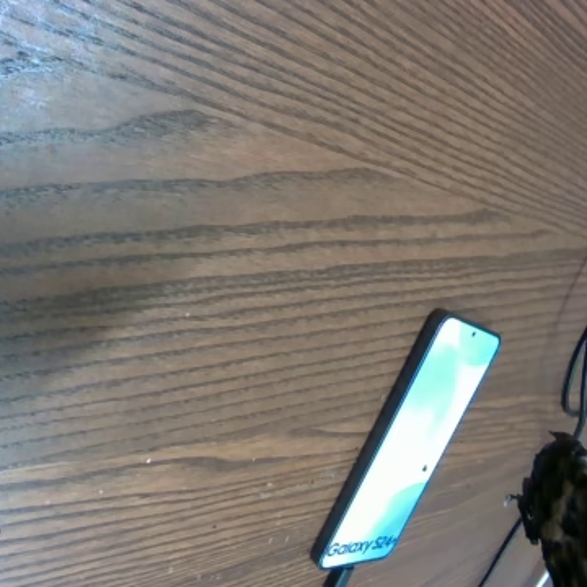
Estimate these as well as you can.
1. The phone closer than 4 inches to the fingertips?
No.
